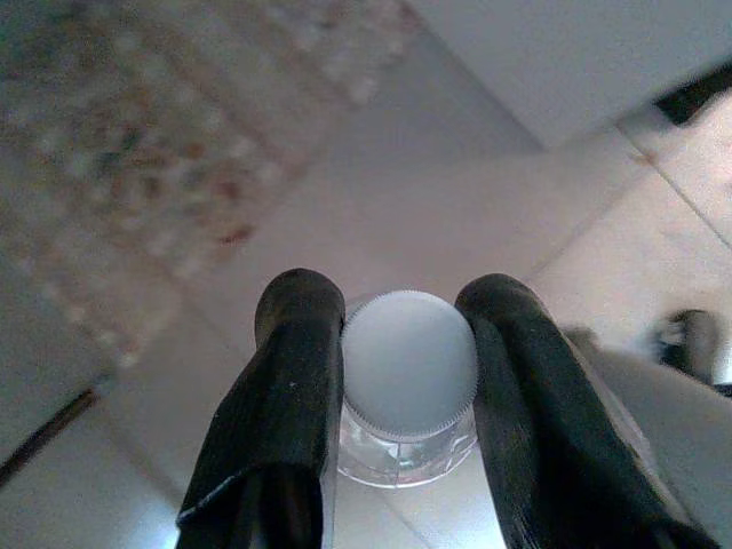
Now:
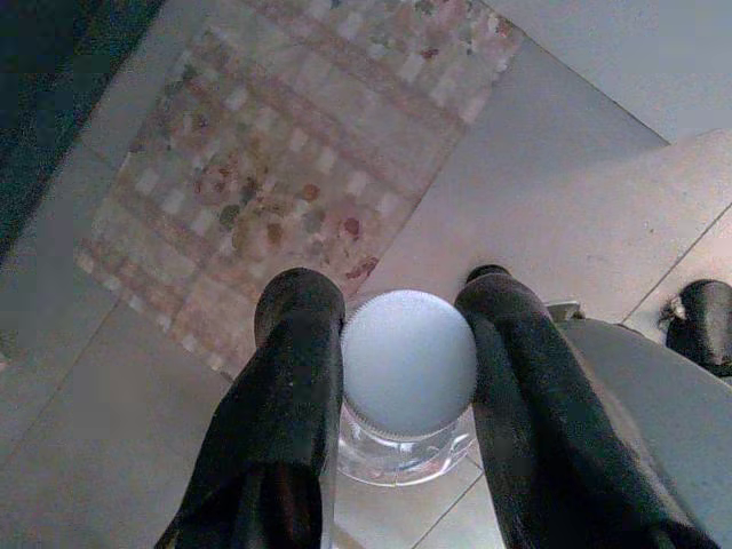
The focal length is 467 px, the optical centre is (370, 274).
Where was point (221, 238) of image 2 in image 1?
[97, 185]
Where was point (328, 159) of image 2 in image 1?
[215, 119]
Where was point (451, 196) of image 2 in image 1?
[333, 173]
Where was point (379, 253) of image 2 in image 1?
[256, 221]
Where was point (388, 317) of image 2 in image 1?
moved
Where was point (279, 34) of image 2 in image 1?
out of view
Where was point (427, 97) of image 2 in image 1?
[319, 70]
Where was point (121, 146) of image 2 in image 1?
out of view
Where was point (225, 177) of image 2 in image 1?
[106, 123]
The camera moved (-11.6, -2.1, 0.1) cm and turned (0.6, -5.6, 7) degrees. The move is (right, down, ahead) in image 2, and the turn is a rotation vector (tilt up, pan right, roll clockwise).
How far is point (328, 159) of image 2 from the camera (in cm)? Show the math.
Same point in image 1: (215, 119)
Lens distortion: small
Corrected for the turn = (215, 119) rotated by (-0.6, 5.6, -7) degrees = (248, 145)
Shift in x = 248 − 328 = -80 px
Pixels from centre = 248 − 370 = -122 px
Depth = (focal length × move right − pixels from centre × move ahead) ÷ shift = (467 × (-11.6) − (-122) × 0.1) ÷ (-80) = (-5417.2 − (-12.2)) ÷ (-80) = -5405 ÷ (-80) = 67.6 cm
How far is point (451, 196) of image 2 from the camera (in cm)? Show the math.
Same point in image 1: (333, 173)
Lens distortion: small
Corrected for the turn = (333, 173) rotated by (-0.6, 5.6, -7) degrees = (367, 181)
Shift in x = 367 − 451 = -84 px
Pixels from centre = 367 − 370 = -3 px
Depth = (focal length × move right − pixels from centre × move ahead) ÷ shift = (467 × (-11.6) − (-3) × 0.1) ÷ (-84) = (-5417.2 − (-0.3)) ÷ (-84) = -5416.9 ÷ (-84) = 64.5 cm
